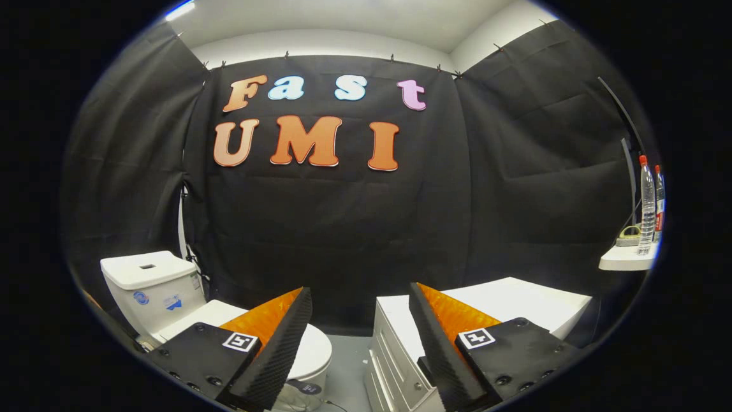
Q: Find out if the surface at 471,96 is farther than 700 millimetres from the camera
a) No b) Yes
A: b
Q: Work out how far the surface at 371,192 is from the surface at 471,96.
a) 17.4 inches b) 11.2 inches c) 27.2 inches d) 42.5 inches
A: d
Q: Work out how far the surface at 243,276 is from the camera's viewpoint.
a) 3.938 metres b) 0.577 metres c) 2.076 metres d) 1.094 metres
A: d
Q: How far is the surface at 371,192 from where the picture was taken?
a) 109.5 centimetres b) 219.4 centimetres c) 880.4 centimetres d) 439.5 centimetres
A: a
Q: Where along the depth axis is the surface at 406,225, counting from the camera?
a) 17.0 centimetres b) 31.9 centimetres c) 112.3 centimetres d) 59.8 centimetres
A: c
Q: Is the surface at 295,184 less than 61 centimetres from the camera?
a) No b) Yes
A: a
